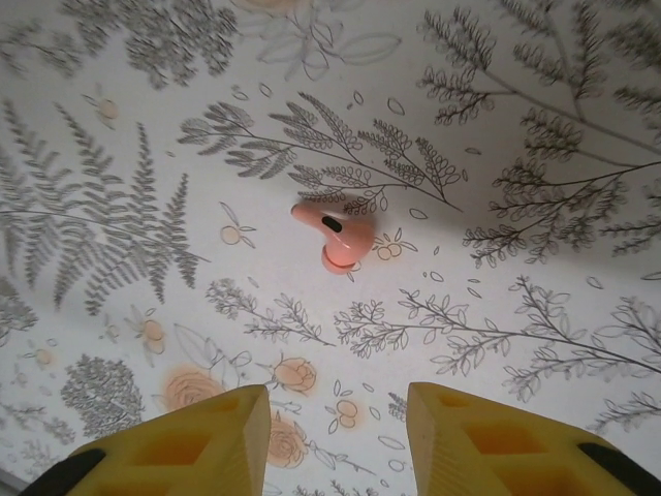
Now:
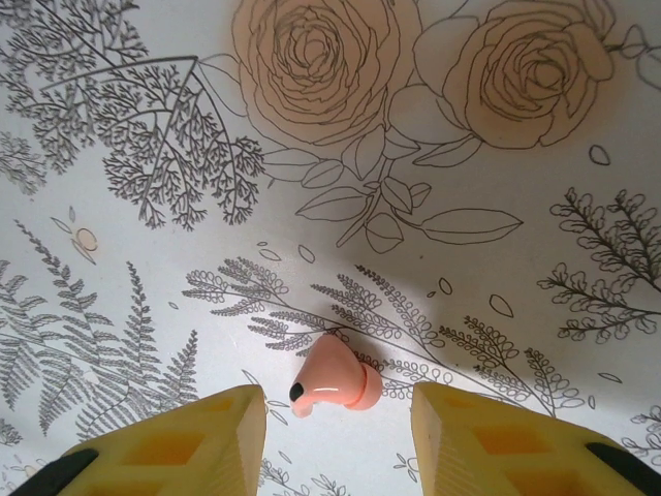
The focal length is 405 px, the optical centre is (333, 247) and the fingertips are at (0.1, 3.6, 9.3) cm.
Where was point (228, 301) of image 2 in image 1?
[211, 141]
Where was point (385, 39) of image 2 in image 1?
out of view
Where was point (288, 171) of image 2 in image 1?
[252, 29]
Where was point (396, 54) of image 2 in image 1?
out of view
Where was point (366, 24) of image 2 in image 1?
out of view
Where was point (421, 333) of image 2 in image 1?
[346, 139]
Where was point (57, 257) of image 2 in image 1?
[84, 129]
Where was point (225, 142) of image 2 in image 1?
[211, 14]
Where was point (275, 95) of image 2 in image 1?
out of view
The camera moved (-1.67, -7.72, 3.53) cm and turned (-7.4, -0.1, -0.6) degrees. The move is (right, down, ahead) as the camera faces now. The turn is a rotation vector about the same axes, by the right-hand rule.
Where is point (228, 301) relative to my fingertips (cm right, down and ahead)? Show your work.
Same point in image 1: (211, 141)
Lens distortion: small
With the camera's turn undone = (211, 141) rotated by (7.4, 0.1, 0.6) degrees = (208, 82)
Disparity in y = 82 - 301 = -219 px
Pixels from centre = 82 - 247 = -165 px
Depth = (focal length * move down - pixels from centre * move ahead) / disparity = (405 * (-7.72) - (-165) * 3.53) / (-219) = (-3126.6 - (-582.45)) / (-219) = -2544.15 / (-219) = 11.6 cm
Right of the camera = (x - centre x) * depth / focal length = (228 - 333) * 11.6 / 405 = -3.0 cm
Down from the camera = (y - centre y) * depth / focal length = (301 - 247) * 11.6 / 405 = 1.5 cm
From the fingertips = (right, down, depth) - fingertips = (-3.0, 1.5, 11.6) - (0.1, 3.6, 9.3) = (-3.1, -2.1, 2.3) cm
If I closed now, would that point be between the fingertips? no
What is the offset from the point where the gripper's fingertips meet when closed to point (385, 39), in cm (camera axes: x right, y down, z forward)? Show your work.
Same point in image 1: out of view, so can't triangulate
Depth by eye ~ 7.9 cm
Right of the camera = (x - centre x) * depth / focal length = (385 - 333) * 7.9 / 405 = 1.0 cm
Down from the camera = (y - centre y) * depth / focal length = (39 - 247) * 7.9 / 405 = -4.1 cm
From the fingertips = (right, down, depth) - fingertips = (1.0, -4.1, 7.9) - (0.1, 3.6, 9.3) = (0.9, -7.7, -1.4) cm
If I closed now, would that point be between the fingertips? no
